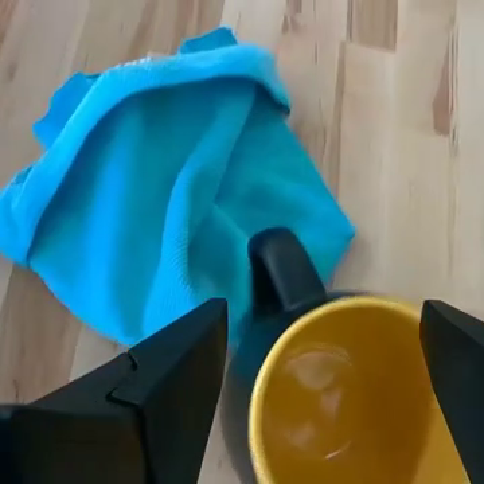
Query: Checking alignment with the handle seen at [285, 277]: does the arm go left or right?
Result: Looks like left.
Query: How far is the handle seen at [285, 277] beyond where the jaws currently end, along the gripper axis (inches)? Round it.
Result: Looks like 3 in.
